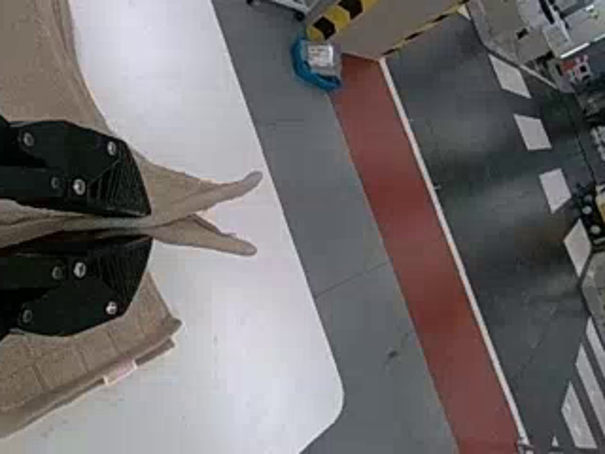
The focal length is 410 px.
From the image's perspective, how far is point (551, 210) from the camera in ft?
18.959

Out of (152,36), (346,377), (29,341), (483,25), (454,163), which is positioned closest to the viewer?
(29,341)

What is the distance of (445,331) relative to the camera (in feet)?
8.189

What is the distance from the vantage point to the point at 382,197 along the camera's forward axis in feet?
7.980

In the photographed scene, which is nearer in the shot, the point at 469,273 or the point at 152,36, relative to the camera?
the point at 152,36

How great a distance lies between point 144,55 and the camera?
1.511ft

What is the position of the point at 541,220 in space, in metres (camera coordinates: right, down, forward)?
(2.990, -0.083, 5.201)

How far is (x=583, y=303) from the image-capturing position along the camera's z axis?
17.820 feet

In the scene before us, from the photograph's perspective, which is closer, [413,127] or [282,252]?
[282,252]

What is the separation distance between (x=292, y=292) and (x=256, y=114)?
57.00 inches

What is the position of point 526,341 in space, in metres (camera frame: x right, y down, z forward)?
(1.882, 0.963, 3.495)

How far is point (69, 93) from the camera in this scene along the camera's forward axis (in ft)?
1.162

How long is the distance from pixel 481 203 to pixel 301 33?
2305 millimetres

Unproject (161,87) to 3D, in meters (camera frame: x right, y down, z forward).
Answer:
(-0.162, -0.160, 0.465)

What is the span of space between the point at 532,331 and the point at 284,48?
322.0 cm

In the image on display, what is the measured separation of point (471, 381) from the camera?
2.564m

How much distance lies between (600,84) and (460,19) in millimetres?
9092

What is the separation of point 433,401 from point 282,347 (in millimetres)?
2009

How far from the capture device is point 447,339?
2495 millimetres

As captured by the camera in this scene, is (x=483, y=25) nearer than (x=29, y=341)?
No

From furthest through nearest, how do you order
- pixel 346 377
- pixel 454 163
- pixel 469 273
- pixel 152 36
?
pixel 454 163 → pixel 469 273 → pixel 346 377 → pixel 152 36

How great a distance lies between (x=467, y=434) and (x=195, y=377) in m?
2.437

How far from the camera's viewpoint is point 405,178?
2.740 m
